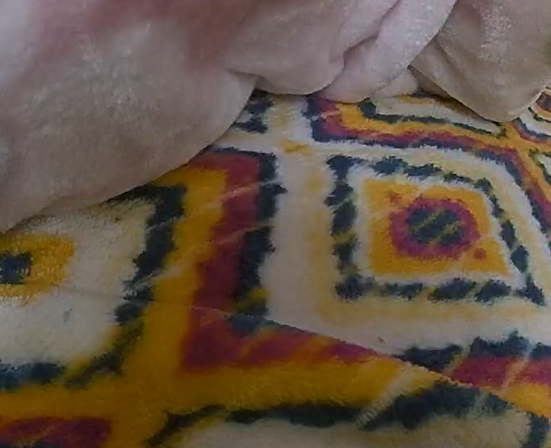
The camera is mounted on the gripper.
When the patterned fleece blanket at (160,367) and point (430,141) are compared by distance to the camera, the closer is the patterned fleece blanket at (160,367).
The distance from the camera to point (505,405) is twelve centimetres.
In this photo, of point (523,61) and point (149,284), the more distant one is point (523,61).
The range from the camera to point (443,386) is twelve centimetres.
From the look of it, point (166,47) is eleven centimetres from the camera.
